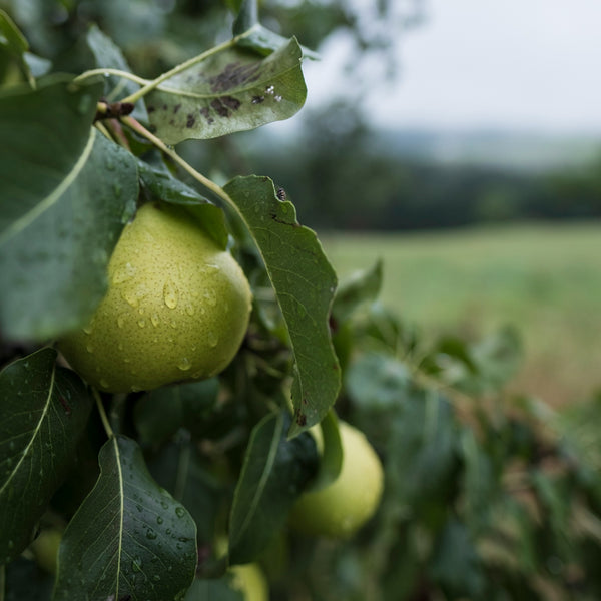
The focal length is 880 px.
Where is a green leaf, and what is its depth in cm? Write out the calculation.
Pixel: (295, 291)
Endpoints: (263, 177), (328, 410)
Size in pixels = √((328 - 263)² + (410 - 177)²) = 242 px
Real size ≈ 7.7 cm
Depth = focal length × real size / size in pixels = 880 × 7.7 / 242 = 28.0 cm
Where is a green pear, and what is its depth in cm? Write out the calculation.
Pixel: (162, 308)
Endpoints: (106, 390), (210, 237)
Size in pixels = √((210 - 106)² + (390 - 237)²) = 185 px
Real size ≈ 6.3 cm
Depth = focal length × real size / size in pixels = 880 × 6.3 / 185 = 30.0 cm
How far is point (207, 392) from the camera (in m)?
0.363
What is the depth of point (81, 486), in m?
0.338
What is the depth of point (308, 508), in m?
0.417
